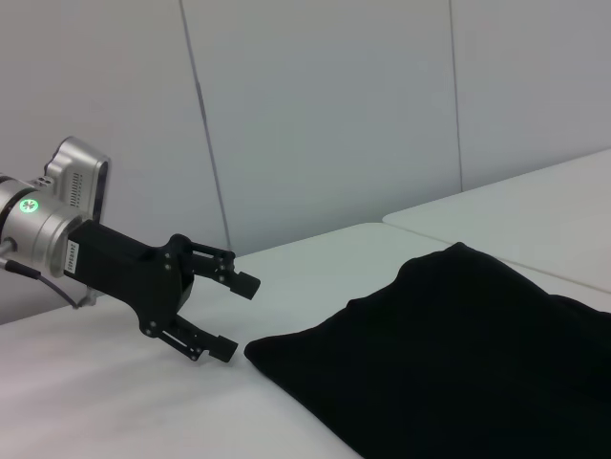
Of the two, the point at [142, 88] and the point at [589, 354], which one is farther back? the point at [142, 88]
What depth does the camera see the point at [71, 28] at? A rough figure will do. roughly 0.69 meters
Measure how much further back the point at [558, 186] is relative to the point at [473, 416]. A rough figure will do. roughly 0.49 meters
For this image, determine the depth of the point at [473, 341]. A rough figure will do. roughly 0.46 meters
Checking: how far is the point at [559, 158] from my camera right now? A rough figure will do. roughly 1.01 meters
